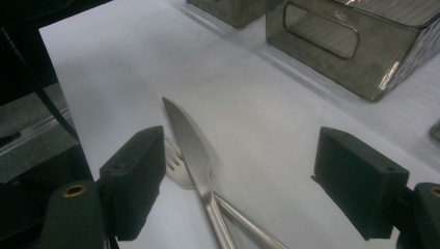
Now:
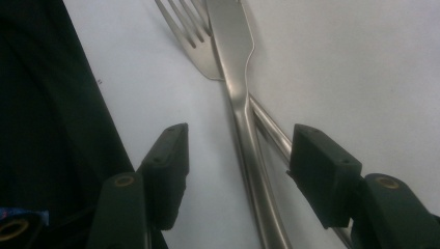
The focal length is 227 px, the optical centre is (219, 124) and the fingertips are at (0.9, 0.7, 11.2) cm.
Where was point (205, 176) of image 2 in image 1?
out of view
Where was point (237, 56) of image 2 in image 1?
[201, 168]
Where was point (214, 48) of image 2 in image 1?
[186, 167]
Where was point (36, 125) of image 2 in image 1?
out of view
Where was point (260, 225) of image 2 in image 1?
out of view
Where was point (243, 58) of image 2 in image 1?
[205, 168]
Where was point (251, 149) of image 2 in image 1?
[221, 230]
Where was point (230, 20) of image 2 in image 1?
[194, 147]
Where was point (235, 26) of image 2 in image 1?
[197, 150]
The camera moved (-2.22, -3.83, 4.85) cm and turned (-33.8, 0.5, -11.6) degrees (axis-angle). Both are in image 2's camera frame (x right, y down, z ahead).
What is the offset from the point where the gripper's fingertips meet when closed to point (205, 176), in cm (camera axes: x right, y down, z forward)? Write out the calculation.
Same point in image 1: out of view, so can't triangulate
Depth ≈ 13.1 cm
Right of the camera = (x - centre x) * depth / focal length = (205 - 219) * 13.1 / 227 = -0.8 cm
Down from the camera = (y - centre y) * depth / focal length = (176 - 124) * 13.1 / 227 = 3.0 cm
Offset = (right, down, depth) - fingertips = (-0.8, 3.0, 13.1) - (0.9, 0.7, 11.2) = (-1.7, 2.3, 1.9) cm
Between the fingers? no
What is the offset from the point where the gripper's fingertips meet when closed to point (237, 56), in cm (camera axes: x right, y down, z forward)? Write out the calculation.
Same point in image 1: (201, 168)
Lens distortion: small
Without the rotation = (201, 168) rotated by (33.8, -0.5, 11.6) degrees = (203, 24)
Disparity in x = 203 - 237 = -34 px
Pixels from centre = 203 - 219 = -16 px
Depth = (focal length * move right - pixels from centre * move ahead) / disparity = (227 * (-2.22) - (-16) * 4.85) / (-34) = (-503.94 - (-77.6)) / (-34) = -426.34 / (-34) = 12.5 cm
Right of the camera = (x - centre x) * depth / focal length = (237 - 219) * 12.5 / 227 = 1.0 cm
Down from the camera = (y - centre y) * depth / focal length = (56 - 124) * 12.5 / 227 = -3.7 cm
Offset = (right, down, depth) - fingertips = (1.0, -3.7, 12.5) - (0.9, 0.7, 11.2) = (0.1, -4.4, 1.3) cm
Between the fingers? no
